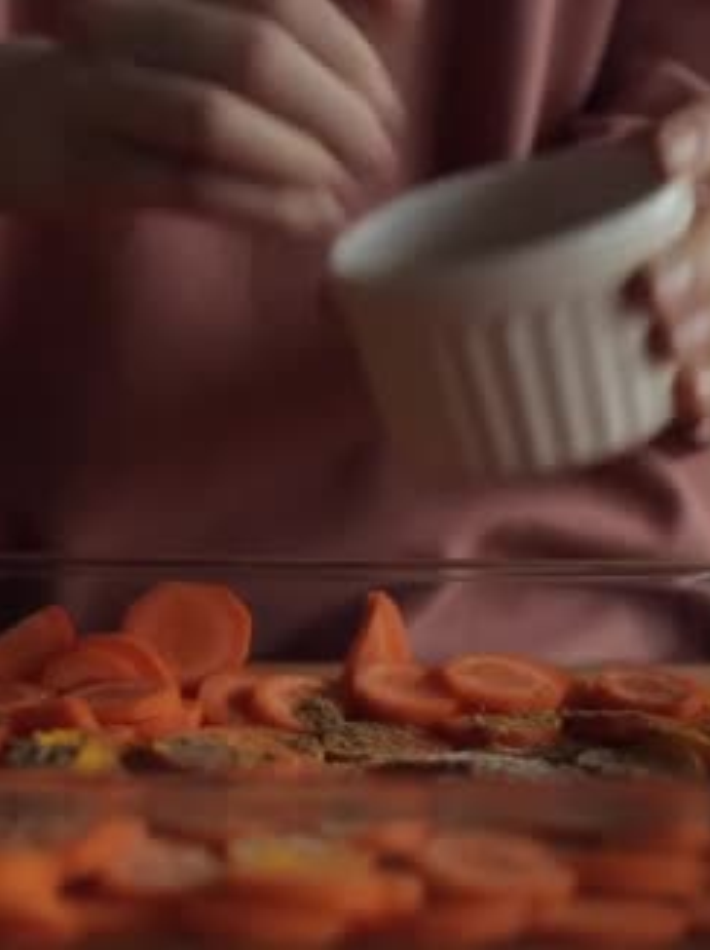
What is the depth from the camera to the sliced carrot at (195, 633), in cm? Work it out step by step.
Edge pixels: (120, 628), (253, 628)
Physical size parallel to the image plane ~ 3.5 cm
Size in the image = 253 - 120 = 133 px
Focal length ~ 1920 px
Distance from the camera = focal length * physical size / size in the image = 1920 * 3.5 / 133 = 50.5 cm
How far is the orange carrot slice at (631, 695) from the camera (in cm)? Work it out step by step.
Edge pixels: (582, 686), (706, 696)
Physical size parallel to the image plane ~ 3.1 cm
Size in the image = sqrt((706 - 582)**2 + (696 - 686)**2) = 124 px
Distance from the camera = focal length * physical size / size in the image = 1920 * 3.1 / 124 = 48.0 cm
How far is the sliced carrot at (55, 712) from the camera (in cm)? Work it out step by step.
Edge pixels: (11, 714), (93, 713)
Physical size parallel to the image plane ~ 1.9 cm
Size in the image = sqrt((93 - 11)**2 + (714 - 713)**2) = 82 px
Distance from the camera = focal length * physical size / size in the image = 1920 * 1.9 / 82 = 44.5 cm
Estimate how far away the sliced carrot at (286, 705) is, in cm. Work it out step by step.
Edge pixels: (247, 694), (319, 694)
Physical size parallel to the image plane ~ 1.8 cm
Size in the image = 319 - 247 = 72 px
Distance from the camera = focal length * physical size / size in the image = 1920 * 1.8 / 72 = 48.0 cm
